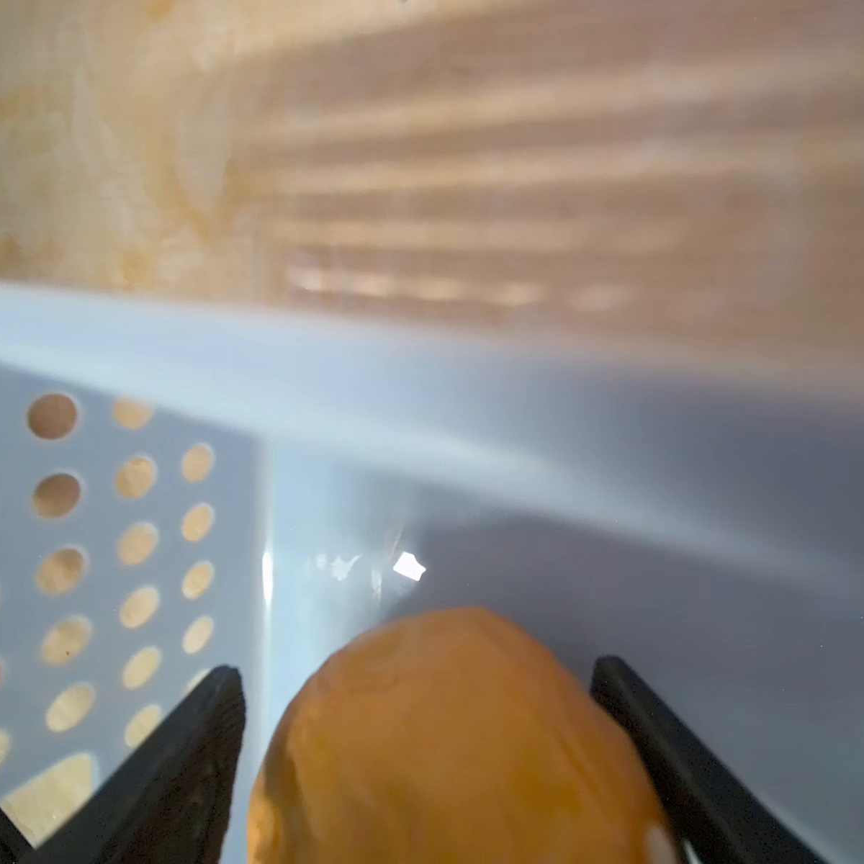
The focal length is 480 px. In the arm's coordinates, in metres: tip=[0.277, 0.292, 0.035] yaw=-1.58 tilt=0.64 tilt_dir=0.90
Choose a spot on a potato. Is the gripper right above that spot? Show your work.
Potato: pixel (454, 747)
Going straight down, the gripper lands at: (420, 692)
Gap right in the picture: about 0.018 m
Gap up in the picture: about 0.009 m (measured parallel to the ground, though from here the point appears below the landing spot)
Picture right, in the arm's axes = (cos(yaw), sin(yaw)) = (cos(-1.58), sin(-1.58)) = (-0.009, -1.000)
Picture up, in the arm's axes = (-sin(yaw), cos(yaw)) = (1.000, -0.009)
Move = gap right * picture right + gap up * picture up = 0.018 * (-0.009, -1.000) + 0.009 * (1.000, -0.009) = (0.009, -0.018) m
Goal = tip + move = (0.277, 0.292) + (0.009, -0.018) = (0.286, 0.274) m
Length of the move = sqrt(0.009^2 + (-0.018)^2) = 0.02012 m
Lined up (within 0.02 m)? 0.02012 >= 0.02, so no
